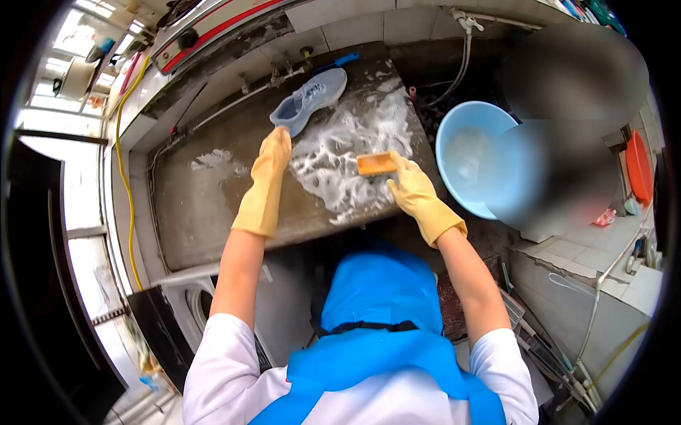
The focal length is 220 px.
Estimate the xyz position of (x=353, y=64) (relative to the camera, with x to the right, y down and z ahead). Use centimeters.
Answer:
(5.1, -48.3, 64.3)

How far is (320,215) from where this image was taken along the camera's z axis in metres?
0.648

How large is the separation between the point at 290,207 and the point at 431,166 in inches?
17.73

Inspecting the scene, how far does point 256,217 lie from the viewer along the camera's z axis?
0.364 metres

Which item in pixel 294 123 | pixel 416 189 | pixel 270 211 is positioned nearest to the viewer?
pixel 270 211

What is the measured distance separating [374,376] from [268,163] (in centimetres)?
39.2

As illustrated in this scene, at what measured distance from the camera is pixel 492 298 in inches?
9.77

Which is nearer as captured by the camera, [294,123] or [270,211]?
[270,211]

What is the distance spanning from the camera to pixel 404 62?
73.1cm

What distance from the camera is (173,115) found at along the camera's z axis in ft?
1.962

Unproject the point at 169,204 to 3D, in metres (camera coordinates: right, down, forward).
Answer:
(-0.767, 0.002, 0.773)

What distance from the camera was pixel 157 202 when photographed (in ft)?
2.529

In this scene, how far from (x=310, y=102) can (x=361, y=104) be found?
170 millimetres

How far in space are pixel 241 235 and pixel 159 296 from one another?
2.067 ft

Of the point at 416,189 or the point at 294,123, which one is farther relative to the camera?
the point at 294,123

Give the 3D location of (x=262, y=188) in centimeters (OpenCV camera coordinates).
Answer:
(-14.2, -2.9, 39.0)

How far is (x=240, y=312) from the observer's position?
27.7 centimetres

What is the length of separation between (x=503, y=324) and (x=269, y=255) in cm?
78.0

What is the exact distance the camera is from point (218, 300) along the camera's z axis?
0.273 meters

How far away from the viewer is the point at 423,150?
0.613 meters

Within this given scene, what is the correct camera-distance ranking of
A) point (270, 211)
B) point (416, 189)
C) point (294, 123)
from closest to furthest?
point (270, 211) → point (416, 189) → point (294, 123)

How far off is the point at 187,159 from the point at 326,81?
0.640 metres
